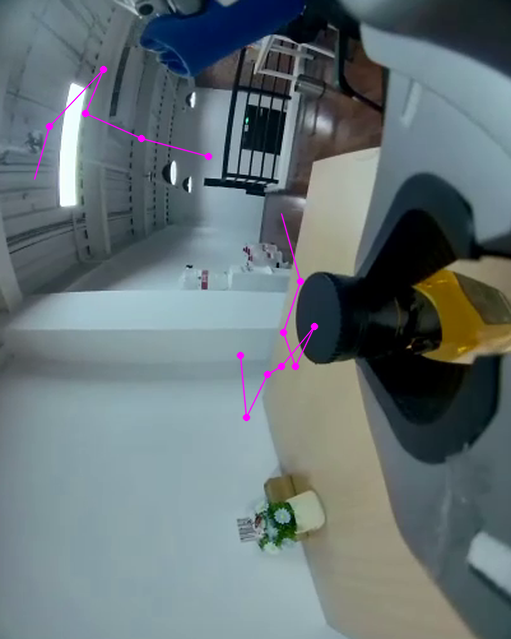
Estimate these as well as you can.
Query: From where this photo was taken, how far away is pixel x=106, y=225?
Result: Roughly 7.5 ft
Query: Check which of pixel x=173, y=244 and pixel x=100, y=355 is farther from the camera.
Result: Pixel x=173, y=244
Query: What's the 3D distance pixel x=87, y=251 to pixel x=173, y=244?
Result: Roughly 5.1 ft
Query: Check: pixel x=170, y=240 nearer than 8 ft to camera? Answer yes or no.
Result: No
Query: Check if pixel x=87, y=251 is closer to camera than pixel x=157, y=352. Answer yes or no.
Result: No
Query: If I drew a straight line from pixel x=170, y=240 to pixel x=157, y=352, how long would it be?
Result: Roughly 11.1 ft
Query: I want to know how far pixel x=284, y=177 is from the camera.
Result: Roughly 8.4 ft
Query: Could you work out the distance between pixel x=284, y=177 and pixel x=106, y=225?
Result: Roughly 9.0 ft
